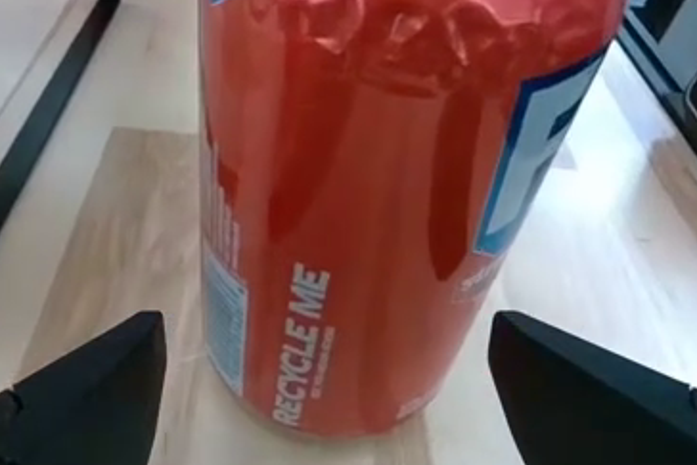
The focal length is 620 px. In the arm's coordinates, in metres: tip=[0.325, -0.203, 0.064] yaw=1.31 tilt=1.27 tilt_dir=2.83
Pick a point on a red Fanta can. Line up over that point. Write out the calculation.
Red Fanta can: pixel (399, 150)
Going straight down, the gripper lands at: (328, 337)
Error right in the picture ≈ 0.003 m
Error up in the picture ≈ 0.001 m
Picture right, in the arm's axes = (cos(yaw), sin(yaw)) = (cos(1.31), sin(1.31)) = (0.258, 0.966)
Picture up, in the arm's axes = (-sin(yaw), cos(yaw)) = (-0.966, 0.258)
Move = error right × picture right + error up × picture up = 0.003 × (0.258, 0.966) + 0.001 × (-0.966, 0.258) = (0.000, 0.003) m
New position = tip + move = (0.325, -0.203) + (0.000, 0.003) = (0.325, -0.200) m
Length of the move = √(0.000² + 0.003²) = 0.003 m
Already lined up (within 0.02 m)? 0.003 < 0.02, so yes
